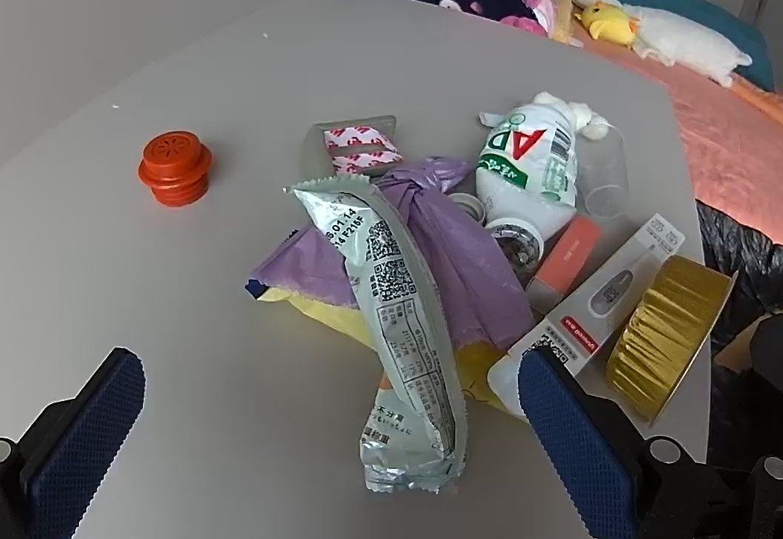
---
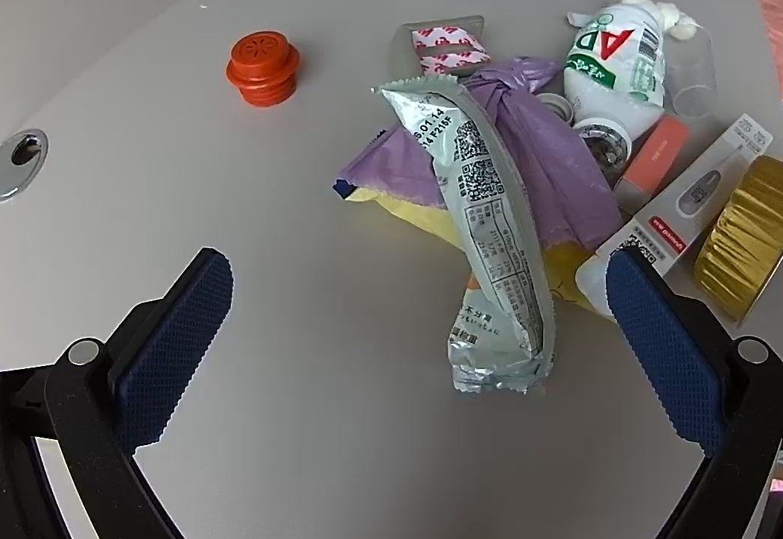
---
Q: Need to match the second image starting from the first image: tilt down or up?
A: down
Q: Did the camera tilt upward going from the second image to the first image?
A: yes
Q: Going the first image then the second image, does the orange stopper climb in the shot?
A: yes
